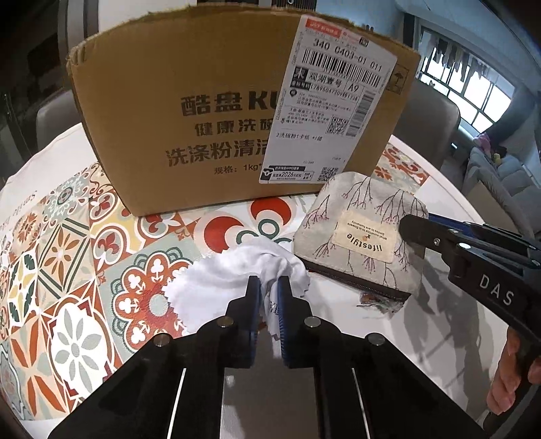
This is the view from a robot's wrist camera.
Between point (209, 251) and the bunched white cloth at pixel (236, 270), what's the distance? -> Roughly 31 millimeters
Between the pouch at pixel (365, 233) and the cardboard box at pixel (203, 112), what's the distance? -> Roughly 130 millimeters
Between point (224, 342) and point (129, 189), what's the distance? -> Roughly 127 millimeters
